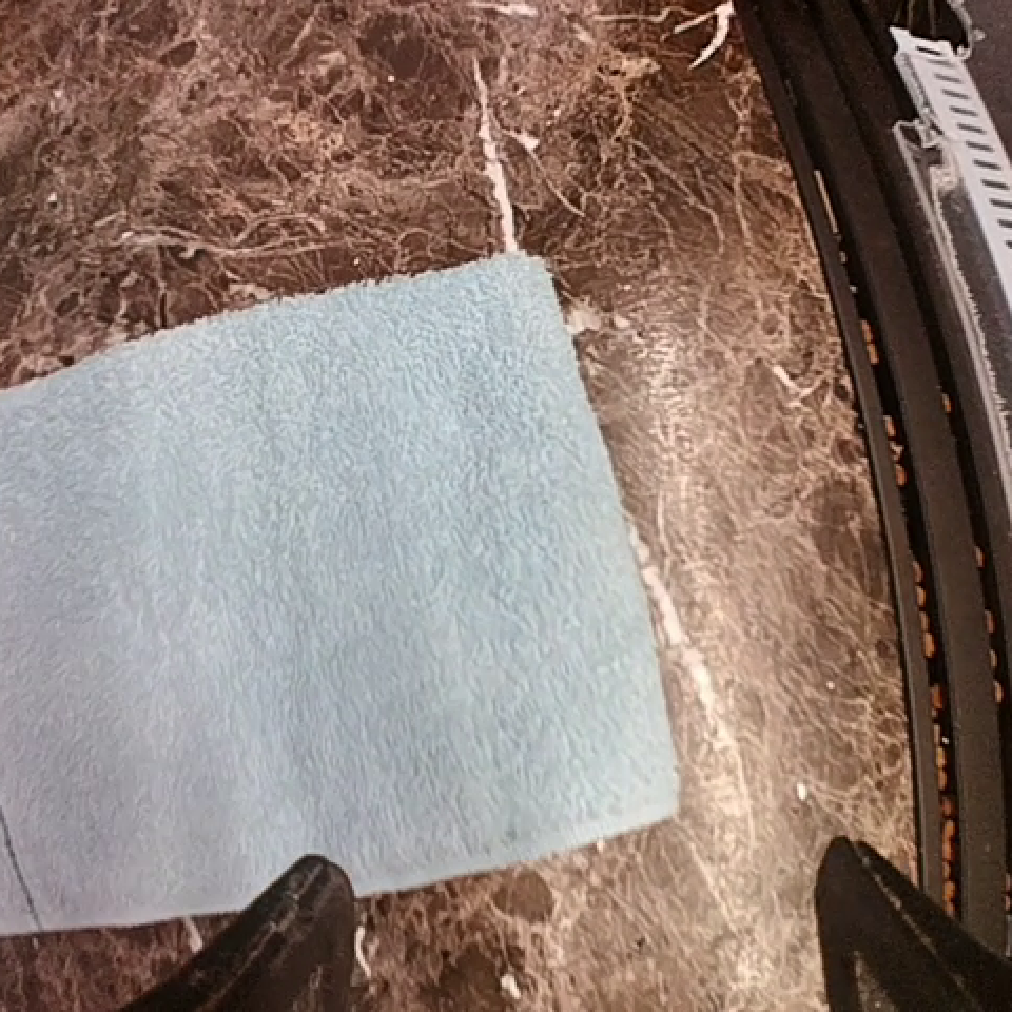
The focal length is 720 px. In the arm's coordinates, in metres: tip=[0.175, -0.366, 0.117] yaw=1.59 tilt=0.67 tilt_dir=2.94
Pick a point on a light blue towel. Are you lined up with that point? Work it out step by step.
Light blue towel: pixel (277, 580)
Spot straight below the gripper: (524, 790)
Error right in the picture ≈ -0.066 m
Error up in the picture ≈ 0.055 m
Picture right, in the arm's axes = (cos(yaw), sin(yaw)) = (cos(1.59), sin(1.59)) = (-0.019, 1.000)
Picture up, in the arm's axes = (-sin(yaw), cos(yaw)) = (-1.000, -0.019)
Move = error right · picture right + error up · picture up = -0.066 · (-0.019, 1.000) + 0.055 · (-1.000, -0.019) = (-0.054, -0.067) m
New position = tip + move = (0.175, -0.366) + (-0.054, -0.067) = (0.121, -0.433) m
Length of the move = √((-0.054)² + (-0.067)²) = 0.086 m
Lined up (within 0.02 m)? 0.086 ≥ 0.02, so no
